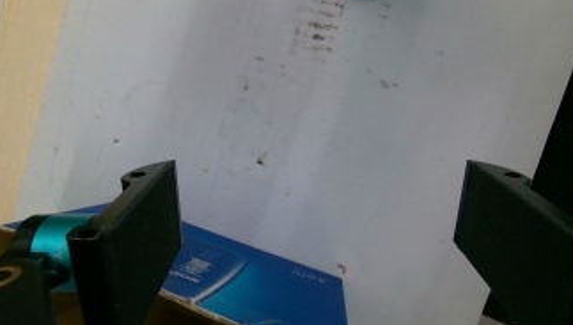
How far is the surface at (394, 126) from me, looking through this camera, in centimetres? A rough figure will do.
38

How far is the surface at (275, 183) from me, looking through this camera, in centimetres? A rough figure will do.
39

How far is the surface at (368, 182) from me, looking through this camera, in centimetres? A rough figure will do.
38

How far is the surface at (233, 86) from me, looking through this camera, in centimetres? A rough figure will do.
39

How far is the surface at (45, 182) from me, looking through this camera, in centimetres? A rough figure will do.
42

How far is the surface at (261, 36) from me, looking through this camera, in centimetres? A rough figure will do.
39

